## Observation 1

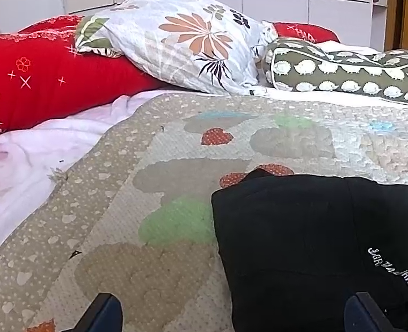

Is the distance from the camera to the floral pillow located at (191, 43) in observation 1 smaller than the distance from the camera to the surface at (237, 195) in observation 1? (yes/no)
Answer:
No.
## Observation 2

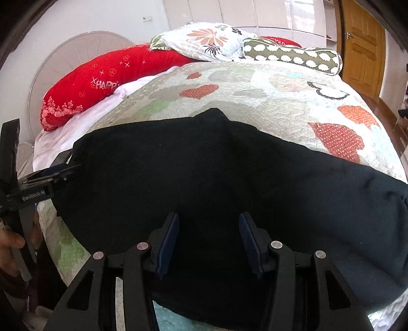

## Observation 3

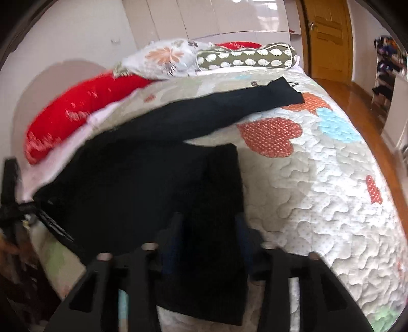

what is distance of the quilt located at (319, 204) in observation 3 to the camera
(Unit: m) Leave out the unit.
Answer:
0.122
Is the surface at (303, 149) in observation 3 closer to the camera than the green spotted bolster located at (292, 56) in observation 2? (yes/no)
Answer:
Yes.
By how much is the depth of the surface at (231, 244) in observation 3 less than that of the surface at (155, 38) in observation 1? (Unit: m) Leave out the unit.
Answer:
0.552
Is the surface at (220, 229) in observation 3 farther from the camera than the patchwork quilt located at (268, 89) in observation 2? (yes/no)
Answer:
No.
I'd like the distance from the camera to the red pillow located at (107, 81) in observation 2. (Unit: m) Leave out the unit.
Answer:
0.531
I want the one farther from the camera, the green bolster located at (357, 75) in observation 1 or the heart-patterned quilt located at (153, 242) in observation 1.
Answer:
green bolster
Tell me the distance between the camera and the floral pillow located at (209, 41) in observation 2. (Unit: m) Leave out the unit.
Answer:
0.499
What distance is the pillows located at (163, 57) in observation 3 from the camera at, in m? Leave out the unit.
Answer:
0.560
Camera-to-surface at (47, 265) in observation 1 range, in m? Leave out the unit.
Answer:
0.295
